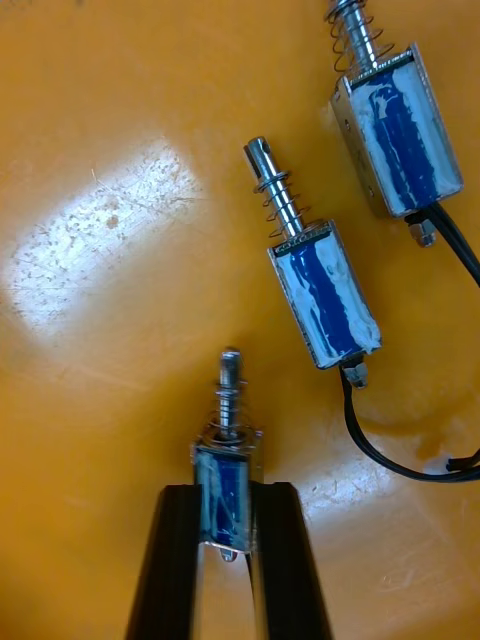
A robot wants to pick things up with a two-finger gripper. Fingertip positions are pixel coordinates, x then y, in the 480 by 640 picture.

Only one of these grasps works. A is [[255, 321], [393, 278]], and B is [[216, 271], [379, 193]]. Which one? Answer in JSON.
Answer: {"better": "A", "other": "blocked"}

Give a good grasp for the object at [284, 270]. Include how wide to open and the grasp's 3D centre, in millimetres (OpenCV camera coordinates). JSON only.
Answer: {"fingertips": [[165, 128], [423, 391]], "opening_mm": 90, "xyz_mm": [17, -10, 94]}

